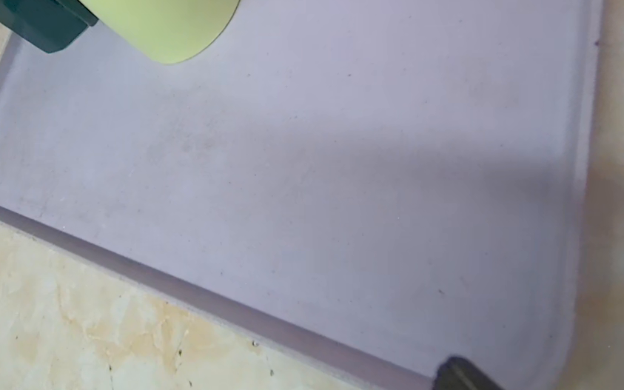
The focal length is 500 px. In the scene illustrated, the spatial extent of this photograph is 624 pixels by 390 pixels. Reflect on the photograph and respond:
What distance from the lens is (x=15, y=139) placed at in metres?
0.332

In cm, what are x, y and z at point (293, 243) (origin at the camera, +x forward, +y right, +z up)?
(22.3, -1.0, -1.8)

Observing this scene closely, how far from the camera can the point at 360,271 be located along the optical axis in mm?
210

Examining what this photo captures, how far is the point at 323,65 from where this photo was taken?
0.239 metres

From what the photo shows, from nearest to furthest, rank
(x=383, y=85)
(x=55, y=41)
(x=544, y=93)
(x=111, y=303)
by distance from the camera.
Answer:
(x=544, y=93) < (x=383, y=85) < (x=111, y=303) < (x=55, y=41)

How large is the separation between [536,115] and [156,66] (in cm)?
19.9

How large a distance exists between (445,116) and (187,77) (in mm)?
141

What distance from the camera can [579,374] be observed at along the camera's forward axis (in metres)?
0.181

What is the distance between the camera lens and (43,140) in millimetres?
317

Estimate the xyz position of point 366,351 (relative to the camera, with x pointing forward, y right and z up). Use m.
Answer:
(0.202, 0.017, -0.052)

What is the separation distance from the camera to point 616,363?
0.586 ft

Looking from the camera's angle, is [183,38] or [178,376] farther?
[183,38]

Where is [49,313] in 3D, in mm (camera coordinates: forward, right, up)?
(275, -152, -65)

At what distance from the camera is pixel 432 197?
0.206m

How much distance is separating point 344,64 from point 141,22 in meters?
0.106

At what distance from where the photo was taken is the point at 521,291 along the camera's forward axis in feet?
0.619

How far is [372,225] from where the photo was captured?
21.3cm

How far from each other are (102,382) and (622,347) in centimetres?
21.0

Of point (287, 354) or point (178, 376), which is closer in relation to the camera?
point (287, 354)

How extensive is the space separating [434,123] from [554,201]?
0.152 feet

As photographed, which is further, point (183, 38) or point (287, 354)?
point (183, 38)

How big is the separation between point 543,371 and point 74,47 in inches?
12.58

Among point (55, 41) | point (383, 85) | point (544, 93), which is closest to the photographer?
point (544, 93)
